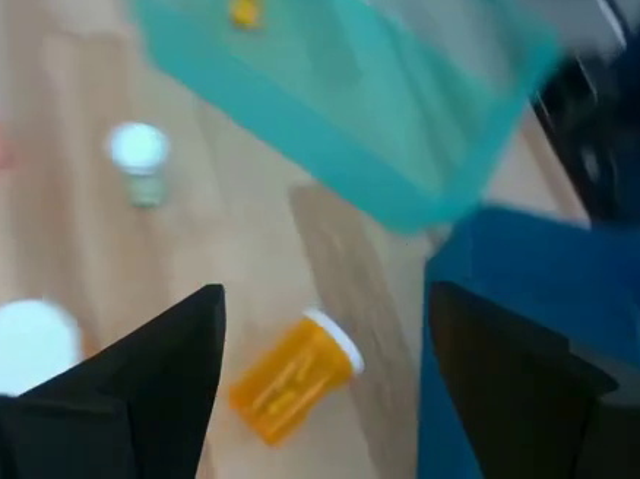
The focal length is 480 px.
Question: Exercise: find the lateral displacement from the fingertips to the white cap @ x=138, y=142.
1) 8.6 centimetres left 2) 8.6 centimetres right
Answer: 1)

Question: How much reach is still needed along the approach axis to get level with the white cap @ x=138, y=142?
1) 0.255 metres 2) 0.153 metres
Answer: 2)

